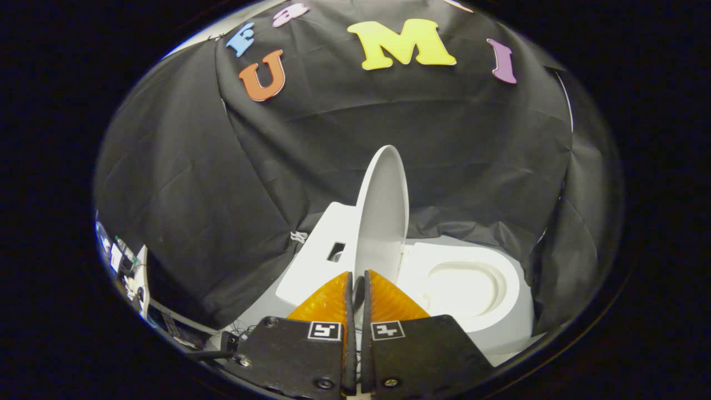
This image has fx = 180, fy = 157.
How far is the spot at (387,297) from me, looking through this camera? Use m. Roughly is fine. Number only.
0.10
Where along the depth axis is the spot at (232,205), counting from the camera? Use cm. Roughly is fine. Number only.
38
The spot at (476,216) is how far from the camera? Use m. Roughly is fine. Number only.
0.94
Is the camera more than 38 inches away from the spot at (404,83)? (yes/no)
no
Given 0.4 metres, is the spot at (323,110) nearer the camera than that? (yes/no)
no
